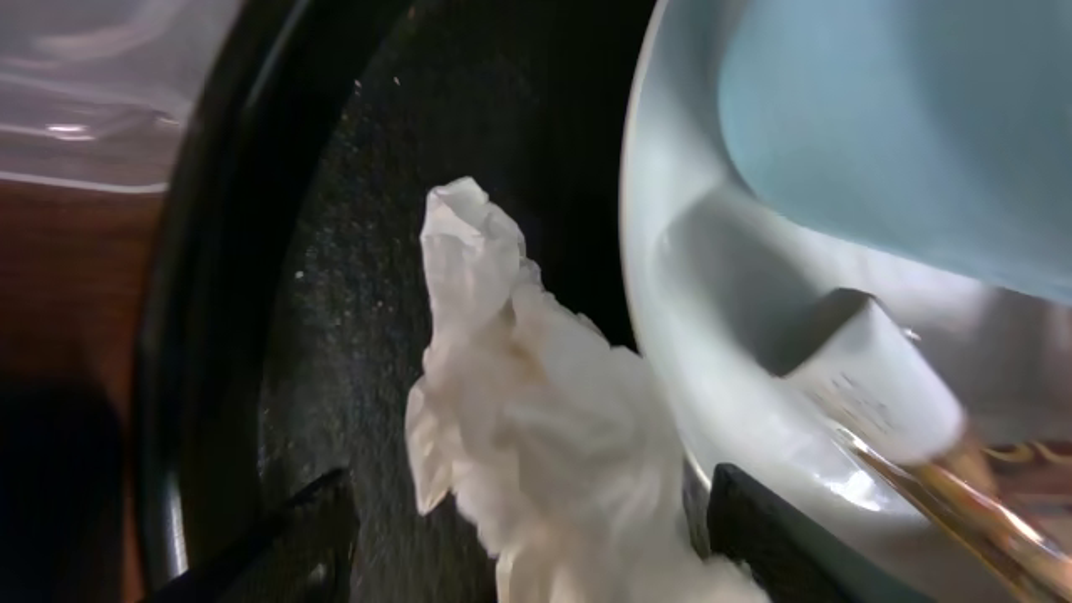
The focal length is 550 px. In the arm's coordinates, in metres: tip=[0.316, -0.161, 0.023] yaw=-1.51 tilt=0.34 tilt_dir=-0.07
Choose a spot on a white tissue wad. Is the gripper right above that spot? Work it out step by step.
White tissue wad: at (521, 417)
Where the gripper would land: (531, 495)
Gap right in the image ≈ -0.002 m
Gap up in the image ≈ 0.017 m
Image right, in the arm's axes = (cos(yaw), sin(yaw)) = (cos(-1.51), sin(-1.51)) = (0.061, -0.998)
Image up, in the arm's axes = (-sin(yaw), cos(yaw)) = (0.998, 0.061)
Move = gap right · image right + gap up · image up = -0.002 · (0.061, -0.998) + 0.017 · (0.998, 0.061) = (0.017, 0.003) m
New position = tip + move = (0.316, -0.161) + (0.017, 0.003) = (0.333, -0.158) m
Length of the move = √(0.017² + 0.003²) = 0.017 m
Lined up (within 0.02 m)? 0.017 < 0.02, so yes
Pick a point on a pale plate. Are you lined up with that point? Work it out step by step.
Pale plate: at (704, 319)
Where the gripper would land: (531, 495)
Gap right in the image ≈ 0.038 m
Gap up in the image ≈ 0.028 m
Image right, in the arm's axes = (cos(yaw), sin(yaw)) = (cos(-1.51), sin(-1.51)) = (0.061, -0.998)
Image up, in the arm's axes = (-sin(yaw), cos(yaw)) = (0.998, 0.061)
Move = gap right · image right + gap up · image up = 0.038 · (0.061, -0.998) + 0.028 · (0.998, 0.061) = (0.030, -0.036) m
New position = tip + move = (0.316, -0.161) + (0.030, -0.036) = (0.346, -0.197) m
Length of the move = √(0.030² + (-0.036)²) = 0.047 m
Lined up (within 0.02 m)? 0.047 ≥ 0.02, so no
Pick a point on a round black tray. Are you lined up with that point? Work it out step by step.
Round black tray: at (335, 252)
Where the gripper would land: (531, 495)
Gap right in the image ≈ -0.042 m
Gap up in the image ≈ 0.042 m
Image right, in the arm's axes = (cos(yaw), sin(yaw)) = (cos(-1.51), sin(-1.51)) = (0.061, -0.998)
Image up, in the arm's axes = (-sin(yaw), cos(yaw)) = (0.998, 0.061)
Move = gap right · image right + gap up · image up = -0.042 · (0.061, -0.998) + 0.042 · (0.998, 0.061) = (0.039, 0.044) m
New position = tip + move = (0.316, -0.161) + (0.039, 0.044) = (0.355, -0.117) m
Length of the move = √(0.039² + 0.044²) = 0.059 m
Lined up (within 0.02 m)? 0.059 ≥ 0.02, so no
